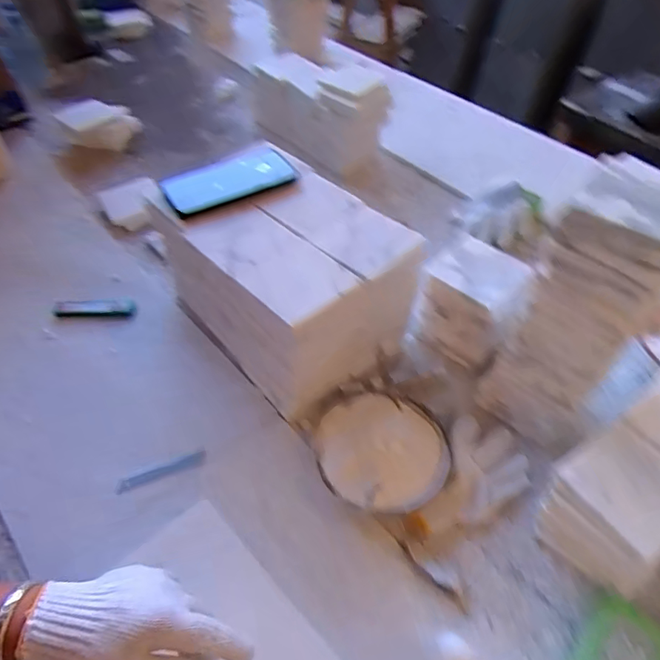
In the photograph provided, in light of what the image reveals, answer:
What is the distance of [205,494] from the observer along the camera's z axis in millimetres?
571

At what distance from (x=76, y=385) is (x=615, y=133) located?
1.381m

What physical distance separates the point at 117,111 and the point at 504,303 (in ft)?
3.122

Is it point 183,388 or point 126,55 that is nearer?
point 183,388

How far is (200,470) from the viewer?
590 mm

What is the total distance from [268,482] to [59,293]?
0.476m

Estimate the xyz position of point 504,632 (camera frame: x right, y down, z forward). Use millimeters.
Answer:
(166, 288, 476)

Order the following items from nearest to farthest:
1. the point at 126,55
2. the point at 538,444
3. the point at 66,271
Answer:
the point at 538,444, the point at 66,271, the point at 126,55

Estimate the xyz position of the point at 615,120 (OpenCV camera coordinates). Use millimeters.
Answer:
(724, -532, 1266)

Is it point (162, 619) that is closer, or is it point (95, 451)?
point (162, 619)

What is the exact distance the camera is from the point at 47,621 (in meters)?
0.350

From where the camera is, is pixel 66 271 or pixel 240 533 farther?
pixel 66 271

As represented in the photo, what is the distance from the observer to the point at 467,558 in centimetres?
52.3

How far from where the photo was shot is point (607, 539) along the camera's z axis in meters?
0.467

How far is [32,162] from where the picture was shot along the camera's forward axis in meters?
1.117

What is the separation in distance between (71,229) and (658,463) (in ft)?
3.027

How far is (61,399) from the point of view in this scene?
0.651 m

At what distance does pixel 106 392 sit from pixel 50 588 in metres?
0.316

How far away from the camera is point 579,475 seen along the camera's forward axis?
489mm

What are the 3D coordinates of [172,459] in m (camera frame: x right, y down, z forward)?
(-0.189, 0.156, 0.600)

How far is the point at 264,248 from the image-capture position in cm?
58.0

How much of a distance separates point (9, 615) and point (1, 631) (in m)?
0.010

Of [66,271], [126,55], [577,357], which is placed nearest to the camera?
[577,357]
